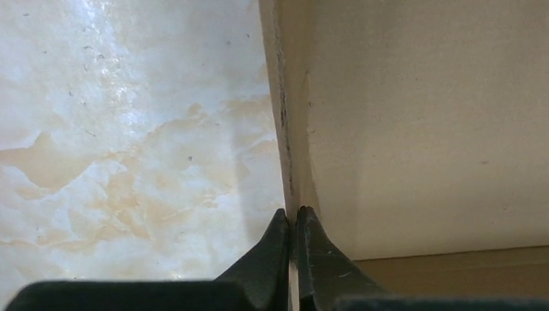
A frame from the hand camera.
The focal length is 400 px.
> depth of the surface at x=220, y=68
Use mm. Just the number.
167
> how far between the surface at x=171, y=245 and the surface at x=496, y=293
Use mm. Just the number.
179
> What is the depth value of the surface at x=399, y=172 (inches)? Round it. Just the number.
8
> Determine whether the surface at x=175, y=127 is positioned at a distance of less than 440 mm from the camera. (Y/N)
Y.
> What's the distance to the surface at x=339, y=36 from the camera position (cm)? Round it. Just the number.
16
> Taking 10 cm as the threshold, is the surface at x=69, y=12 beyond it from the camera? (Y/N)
Y.
